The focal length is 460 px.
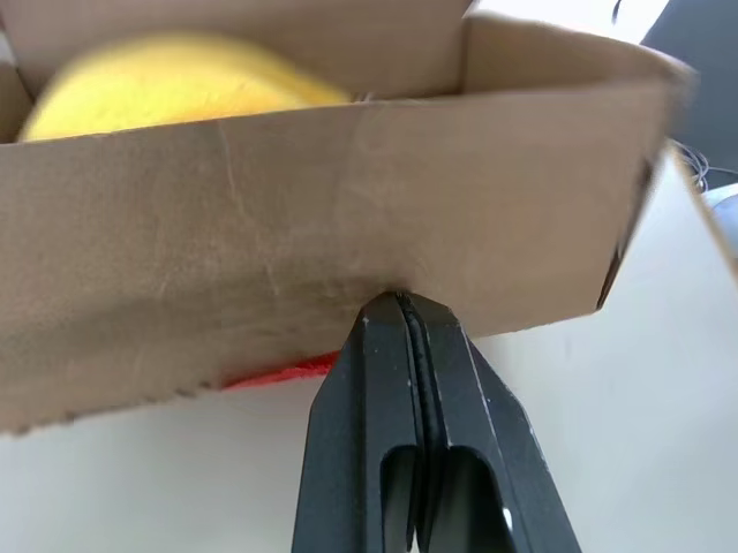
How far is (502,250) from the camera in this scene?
89 millimetres

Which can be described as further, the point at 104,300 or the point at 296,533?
the point at 104,300

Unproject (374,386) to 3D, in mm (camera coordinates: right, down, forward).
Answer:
(1, 15, 62)

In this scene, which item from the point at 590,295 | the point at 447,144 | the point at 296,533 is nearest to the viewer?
the point at 296,533

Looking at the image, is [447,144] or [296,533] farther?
[447,144]

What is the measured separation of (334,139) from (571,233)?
51 millimetres

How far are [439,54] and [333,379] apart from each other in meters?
0.161

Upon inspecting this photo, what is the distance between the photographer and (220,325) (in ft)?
0.286

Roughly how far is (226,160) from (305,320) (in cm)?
3.6

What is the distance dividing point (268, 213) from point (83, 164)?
0.027 meters

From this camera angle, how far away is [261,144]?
6.9 centimetres

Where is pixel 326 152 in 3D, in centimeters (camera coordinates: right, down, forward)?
(-0.7, -2.0, 7.1)

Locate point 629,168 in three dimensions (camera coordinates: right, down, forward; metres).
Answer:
(0.049, -0.021, 0.085)

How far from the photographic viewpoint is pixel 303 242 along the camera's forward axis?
0.080m

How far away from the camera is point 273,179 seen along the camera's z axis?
7.3 cm

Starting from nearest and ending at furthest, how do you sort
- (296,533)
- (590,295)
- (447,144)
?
(296,533), (447,144), (590,295)

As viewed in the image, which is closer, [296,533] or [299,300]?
[296,533]

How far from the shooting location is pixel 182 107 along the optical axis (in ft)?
0.332

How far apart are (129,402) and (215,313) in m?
0.028

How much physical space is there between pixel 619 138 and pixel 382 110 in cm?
4.4

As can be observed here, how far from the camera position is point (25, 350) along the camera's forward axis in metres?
0.082

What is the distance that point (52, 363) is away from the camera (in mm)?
85

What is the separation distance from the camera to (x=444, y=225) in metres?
0.083
